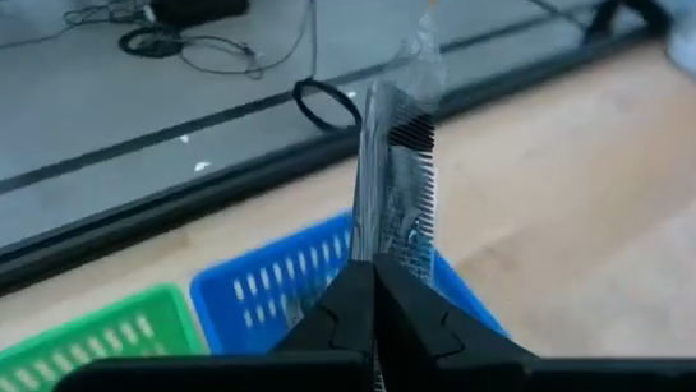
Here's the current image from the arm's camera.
At what distance from the camera does the flat silver-grey toiletry packet at (393, 153) appear in cm? Round it.
Answer:
~12 cm.
Estimate the camera's range to the point at (26, 141). (Unit: cm) Round it.
Answer:
~127 cm.
Compute the depth of the point at (462, 115) in camera coordinates. (Unit: cm) Round it.
Answer:
~37 cm.
Looking at this photo, what's the depth of the point at (49, 37) in cm? Round it.
Answer:
~167 cm.
I want to know how far the point at (505, 132) is from the camera. (Unit: cm) Round it.
Answer:
~36 cm.
Tell me the distance from the viewpoint to the point at (212, 109). (Unit: cm) Round it.
Answer:
~143 cm.
